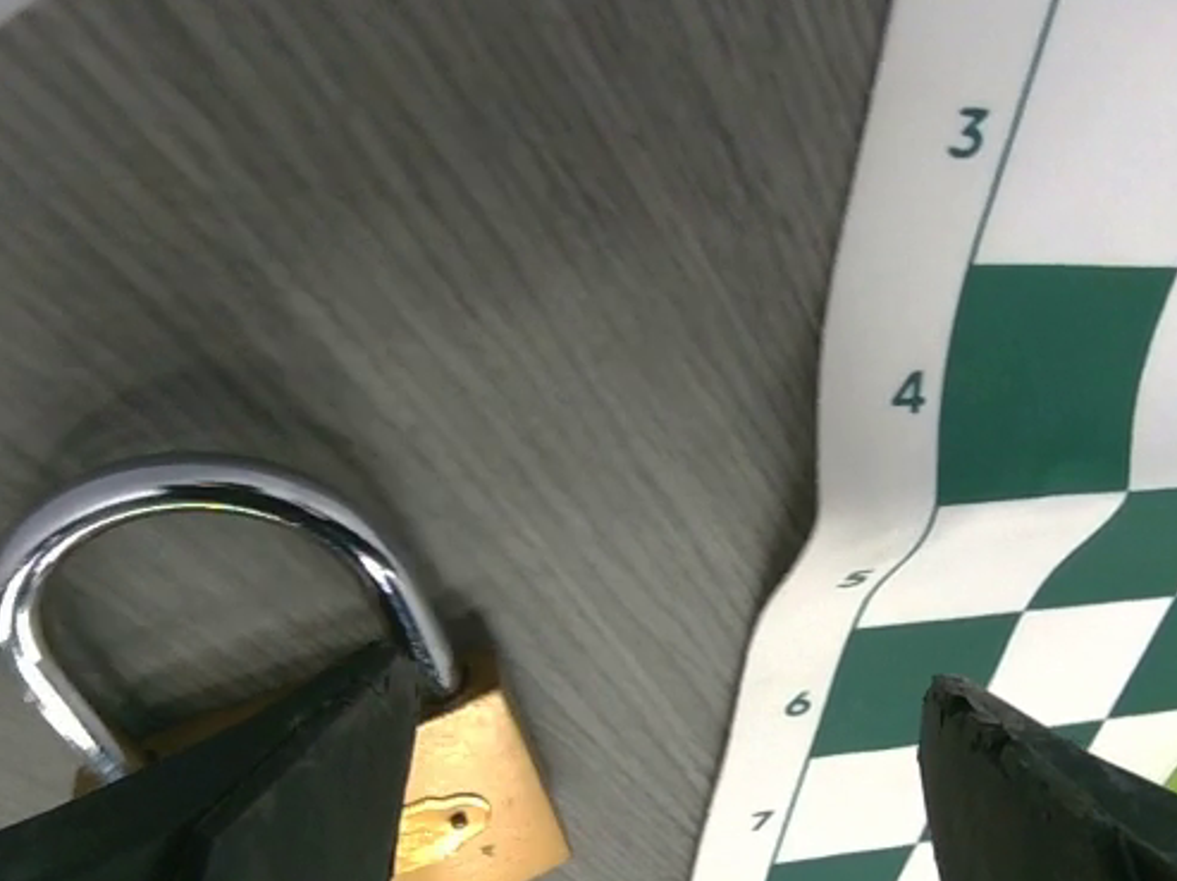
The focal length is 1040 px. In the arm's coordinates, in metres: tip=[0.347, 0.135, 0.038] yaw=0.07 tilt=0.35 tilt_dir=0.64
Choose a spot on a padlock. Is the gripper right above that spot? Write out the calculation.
Padlock: at (478, 832)
Going straight down, the gripper lands at: (625, 578)
Error right in the image ≈ -0.031 m
Error up in the image ≈ -0.037 m
Image right, in the arm's axes = (cos(yaw), sin(yaw)) = (cos(0.07), sin(0.07)) = (0.998, 0.070)
Image up, in the arm's axes = (-sin(yaw), cos(yaw)) = (-0.070, 0.998)
Move = error right × image right + error up × image up = -0.031 × (0.998, 0.070) + (-0.037) × (-0.070, 0.998) = (-0.028, -0.039) m
Target = tip + move = (0.347, 0.135) + (-0.028, -0.039) = (0.319, 0.096) m
Length of the move = √((-0.028)² + (-0.039)²) = 0.048 m
Lined up (within 0.02 m)? 0.048 ≥ 0.02, so no
